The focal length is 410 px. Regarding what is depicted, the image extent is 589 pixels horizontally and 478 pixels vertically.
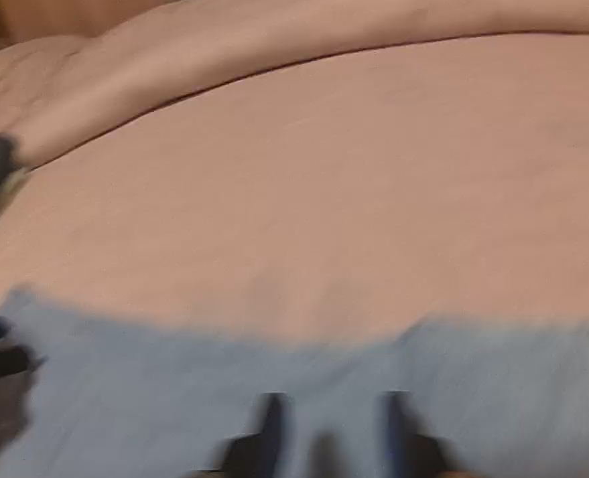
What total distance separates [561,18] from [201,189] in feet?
1.399

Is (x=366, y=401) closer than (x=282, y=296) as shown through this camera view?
Yes

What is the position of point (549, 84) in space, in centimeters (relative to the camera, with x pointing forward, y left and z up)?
(28.3, -20.8, 13.9)

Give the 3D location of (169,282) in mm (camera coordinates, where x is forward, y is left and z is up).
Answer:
(261, 82, -27)

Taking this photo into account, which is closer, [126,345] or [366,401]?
[366,401]

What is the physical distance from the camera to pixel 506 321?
0.519ft

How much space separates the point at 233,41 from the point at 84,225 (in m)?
0.279

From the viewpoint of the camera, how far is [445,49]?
387mm

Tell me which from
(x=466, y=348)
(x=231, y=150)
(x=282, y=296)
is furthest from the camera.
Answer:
(x=231, y=150)

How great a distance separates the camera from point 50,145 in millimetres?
595

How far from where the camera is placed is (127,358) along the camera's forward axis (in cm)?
22.3

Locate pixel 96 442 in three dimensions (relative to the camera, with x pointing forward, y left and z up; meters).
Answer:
(0.182, 0.109, -0.103)

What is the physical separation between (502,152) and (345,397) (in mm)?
184

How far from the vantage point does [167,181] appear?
0.370m

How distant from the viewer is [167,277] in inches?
10.45

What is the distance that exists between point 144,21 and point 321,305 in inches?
37.26

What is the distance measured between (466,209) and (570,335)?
93mm

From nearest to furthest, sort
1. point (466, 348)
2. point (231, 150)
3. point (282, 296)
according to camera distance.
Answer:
point (466, 348), point (282, 296), point (231, 150)

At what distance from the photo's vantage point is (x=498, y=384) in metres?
0.141

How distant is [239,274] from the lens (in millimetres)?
240

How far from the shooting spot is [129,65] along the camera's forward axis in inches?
21.03

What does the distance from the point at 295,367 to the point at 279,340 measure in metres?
0.019

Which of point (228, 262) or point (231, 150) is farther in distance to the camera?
point (231, 150)
